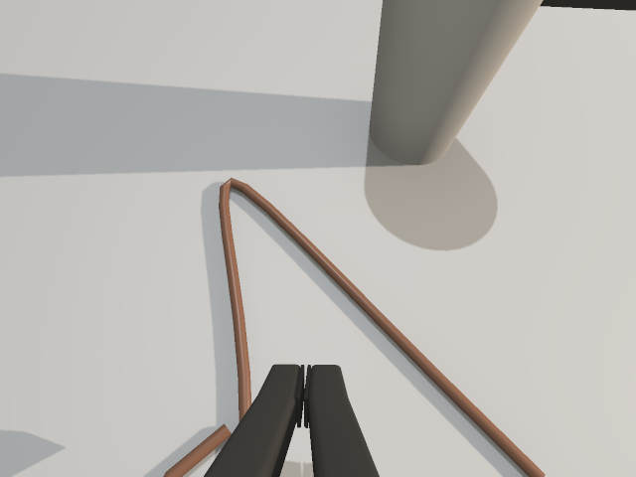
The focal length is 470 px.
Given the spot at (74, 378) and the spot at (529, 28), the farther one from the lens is the spot at (529, 28).
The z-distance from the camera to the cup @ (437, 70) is 7.9 inches.
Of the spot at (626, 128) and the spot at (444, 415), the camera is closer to the spot at (444, 415).
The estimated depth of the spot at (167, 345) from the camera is 7.9 inches.
